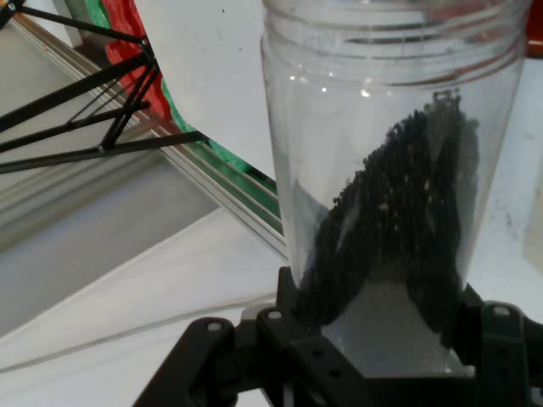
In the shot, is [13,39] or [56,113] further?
[13,39]

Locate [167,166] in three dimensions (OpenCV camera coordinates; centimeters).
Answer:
(-21.8, -7.6, 107.4)

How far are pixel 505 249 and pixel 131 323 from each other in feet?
1.923

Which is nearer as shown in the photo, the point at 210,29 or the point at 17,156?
the point at 210,29

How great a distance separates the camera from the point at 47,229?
1.005 m

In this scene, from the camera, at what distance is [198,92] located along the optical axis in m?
0.661

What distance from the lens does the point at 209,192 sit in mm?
920

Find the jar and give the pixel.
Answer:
(387, 170)

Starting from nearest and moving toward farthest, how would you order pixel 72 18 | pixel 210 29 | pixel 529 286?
pixel 529 286
pixel 210 29
pixel 72 18

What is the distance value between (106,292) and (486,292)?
633 millimetres

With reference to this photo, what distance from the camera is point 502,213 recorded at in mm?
315

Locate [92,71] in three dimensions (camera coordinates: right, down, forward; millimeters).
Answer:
(-481, -354, 1390)

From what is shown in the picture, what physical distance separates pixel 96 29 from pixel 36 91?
2.463 feet

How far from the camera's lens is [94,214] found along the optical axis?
100.5 cm

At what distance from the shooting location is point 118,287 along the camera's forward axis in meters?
0.837

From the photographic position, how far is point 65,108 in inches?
51.40

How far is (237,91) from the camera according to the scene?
556 mm

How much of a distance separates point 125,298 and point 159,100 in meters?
0.417
